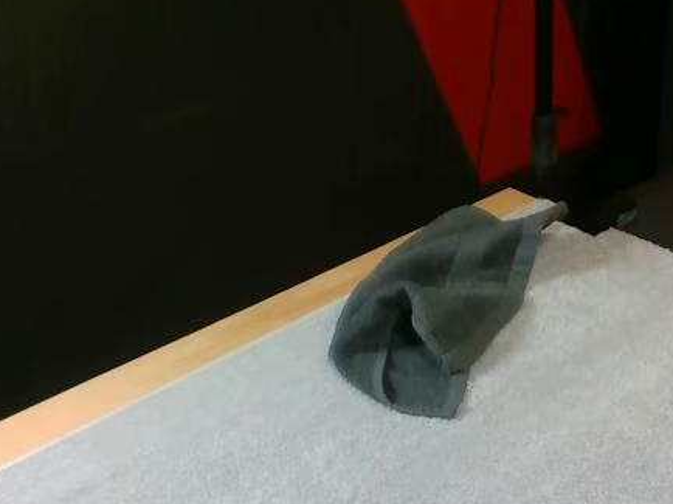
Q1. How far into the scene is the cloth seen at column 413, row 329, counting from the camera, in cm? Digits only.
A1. 71.5

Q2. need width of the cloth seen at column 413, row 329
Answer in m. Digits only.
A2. 0.109

